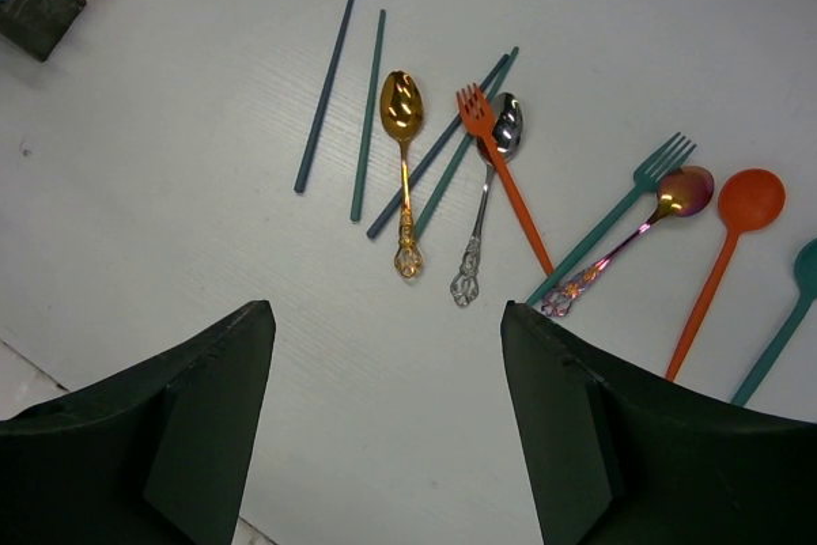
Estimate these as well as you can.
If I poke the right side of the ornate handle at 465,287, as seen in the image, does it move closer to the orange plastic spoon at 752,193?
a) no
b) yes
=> a)
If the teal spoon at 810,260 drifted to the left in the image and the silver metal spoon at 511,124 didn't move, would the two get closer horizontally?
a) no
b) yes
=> b)
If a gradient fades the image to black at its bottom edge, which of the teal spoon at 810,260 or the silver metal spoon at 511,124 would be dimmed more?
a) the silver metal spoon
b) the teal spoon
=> b)
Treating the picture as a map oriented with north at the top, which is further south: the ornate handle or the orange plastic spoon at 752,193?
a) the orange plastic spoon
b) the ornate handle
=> b)
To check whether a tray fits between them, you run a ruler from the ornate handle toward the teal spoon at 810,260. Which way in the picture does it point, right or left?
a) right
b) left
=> a)
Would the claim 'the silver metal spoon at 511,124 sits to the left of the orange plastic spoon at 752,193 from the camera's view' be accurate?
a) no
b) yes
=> b)
